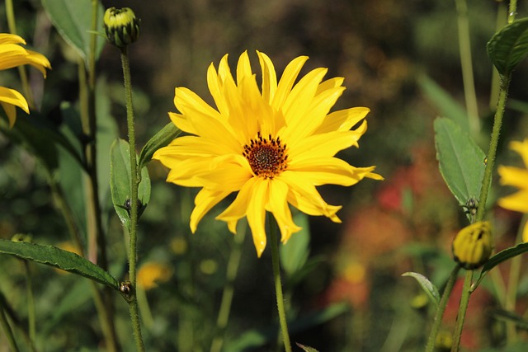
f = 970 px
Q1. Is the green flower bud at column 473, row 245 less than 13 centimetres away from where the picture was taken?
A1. No.

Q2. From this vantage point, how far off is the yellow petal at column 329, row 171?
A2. 35.3 centimetres.

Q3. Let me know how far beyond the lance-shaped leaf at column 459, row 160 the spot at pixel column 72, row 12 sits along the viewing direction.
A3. 7.5 centimetres.

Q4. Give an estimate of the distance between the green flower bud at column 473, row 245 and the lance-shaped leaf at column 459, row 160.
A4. 7.0 centimetres.

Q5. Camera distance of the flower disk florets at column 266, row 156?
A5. 37.0 centimetres.

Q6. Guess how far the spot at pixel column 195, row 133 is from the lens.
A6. 34.5 centimetres.

